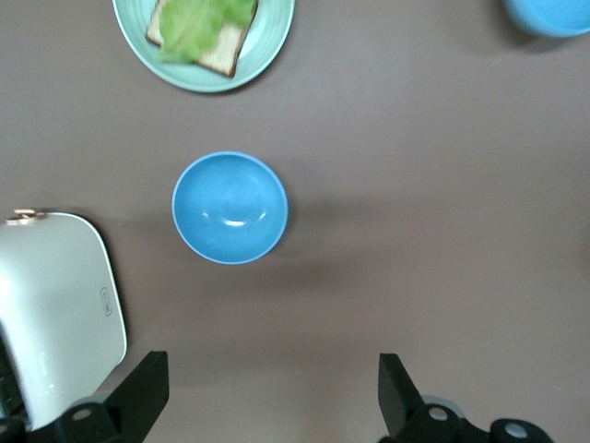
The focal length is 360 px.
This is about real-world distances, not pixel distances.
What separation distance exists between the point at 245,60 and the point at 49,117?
25.6 cm

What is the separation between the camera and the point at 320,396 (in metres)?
0.54

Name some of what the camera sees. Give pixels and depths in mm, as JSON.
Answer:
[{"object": "toaster", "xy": [63, 309], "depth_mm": 370}]

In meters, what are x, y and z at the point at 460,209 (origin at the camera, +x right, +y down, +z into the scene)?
(0.217, -0.021, 0.475)

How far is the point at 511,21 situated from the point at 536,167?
0.18 metres

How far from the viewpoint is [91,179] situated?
18.10 inches

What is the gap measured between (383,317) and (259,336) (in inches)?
7.15

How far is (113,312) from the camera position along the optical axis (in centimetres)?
47.5

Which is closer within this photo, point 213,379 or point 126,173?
point 126,173

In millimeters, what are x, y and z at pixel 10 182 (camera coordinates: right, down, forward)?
(-372, -56, 459)

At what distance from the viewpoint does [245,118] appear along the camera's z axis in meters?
0.45

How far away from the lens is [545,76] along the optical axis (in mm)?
436

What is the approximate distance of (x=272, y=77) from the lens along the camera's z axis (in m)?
0.43

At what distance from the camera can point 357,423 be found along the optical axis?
557mm

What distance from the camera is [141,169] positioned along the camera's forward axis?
0.46 m

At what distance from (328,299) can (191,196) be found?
233 mm

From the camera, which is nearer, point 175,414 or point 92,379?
point 92,379

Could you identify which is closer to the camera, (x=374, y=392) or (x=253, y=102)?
(x=253, y=102)
